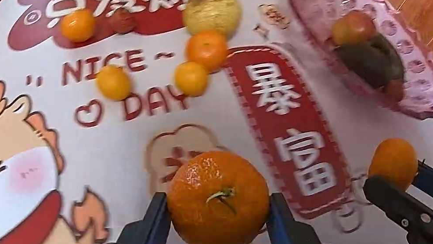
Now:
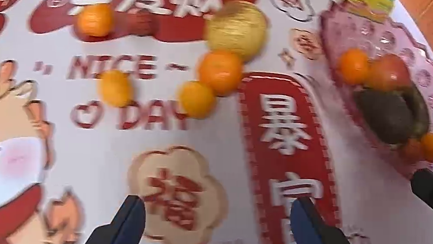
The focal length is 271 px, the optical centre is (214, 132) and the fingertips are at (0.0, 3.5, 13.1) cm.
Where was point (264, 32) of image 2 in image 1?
[239, 10]
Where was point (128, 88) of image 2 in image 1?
[125, 80]
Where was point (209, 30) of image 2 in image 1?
[187, 16]
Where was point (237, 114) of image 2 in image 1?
[230, 86]
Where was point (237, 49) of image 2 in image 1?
[219, 27]
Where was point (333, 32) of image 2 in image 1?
[299, 0]
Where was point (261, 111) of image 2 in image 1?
[250, 80]
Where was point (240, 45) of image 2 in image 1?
[221, 23]
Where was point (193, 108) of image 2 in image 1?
[190, 87]
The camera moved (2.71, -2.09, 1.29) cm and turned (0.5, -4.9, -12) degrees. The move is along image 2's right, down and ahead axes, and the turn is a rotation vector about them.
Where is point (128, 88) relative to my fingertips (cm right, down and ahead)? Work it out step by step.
Match in image 1: (125, 80)
Lens distortion: small
With the camera's turn undone = (125, 80) rotated by (-0.5, 4.9, 12) degrees = (162, 69)
Disparity in x = 162 − 128 = 34 px
Pixels from centre = 162 − 214 = -52 px
Depth = (focal length × move right − pixels from centre × move ahead) ÷ disparity = (271 × 2.71 − (-52) × 1.29) ÷ 34 = (734.41 − (-67.08)) ÷ 34 = 801.49 ÷ 34 = 23.6 cm
Right of the camera ≈ -7.8 cm
Down from the camera ≈ -4.0 cm
Offset = (right, down, depth) − fingertips = (-7.8, -4.0, 23.6) − (0.0, 3.5, 13.1) = (-7.8, -7.5, 10.5) cm
If I closed now, would that point be between the fingertips? no
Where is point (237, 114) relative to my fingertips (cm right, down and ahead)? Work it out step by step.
Match in image 1: (230, 86)
Lens distortion: small
With the camera's turn undone = (230, 86) rotated by (-0.5, 4.9, 12) degrees = (262, 95)
Disparity in x = 262 − 237 = 25 px
Pixels from centre = 262 − 214 = 48 px
Depth = (focal length × move right − pixels from centre × move ahead) ÷ disparity = (271 × 2.71 − 48 × 1.29) ÷ 25 = (734.41 − 61.92) ÷ 25 = 672.49 ÷ 25 = 26.9 cm
Right of the camera = (x − centre x) × depth ÷ focal length = (237 − 214) × 26.9 ÷ 271 = 2.3 cm
Down from the camera = (y − centre y) × depth ÷ focal length = (114 − 132) × 26.9 ÷ 271 = -1.8 cm
Offset = (right, down, depth) − fingertips = (2.3, -1.8, 26.9) − (0.0, 3.5, 13.1) = (2.3, -5.3, 13.8) cm
If I closed now, would that point be between the fingertips? no
